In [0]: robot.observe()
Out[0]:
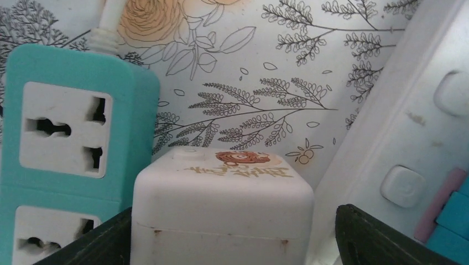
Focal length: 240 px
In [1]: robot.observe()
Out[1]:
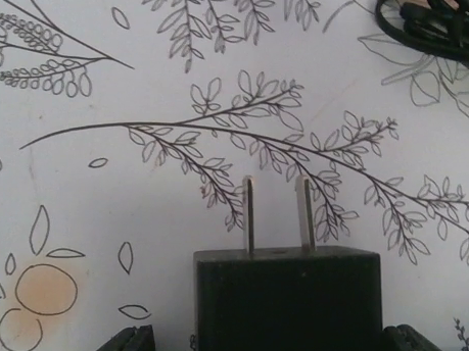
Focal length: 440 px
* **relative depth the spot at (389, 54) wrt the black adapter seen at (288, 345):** 1.1 inches.
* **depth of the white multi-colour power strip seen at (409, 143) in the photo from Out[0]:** 3.7 inches.
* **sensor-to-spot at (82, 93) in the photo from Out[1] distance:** 4.0 inches.
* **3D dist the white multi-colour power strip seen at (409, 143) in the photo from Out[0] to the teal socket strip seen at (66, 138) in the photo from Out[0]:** 5.3 inches.
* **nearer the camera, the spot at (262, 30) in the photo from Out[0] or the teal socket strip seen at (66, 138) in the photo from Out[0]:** The teal socket strip seen at (66, 138) in the photo from Out[0].
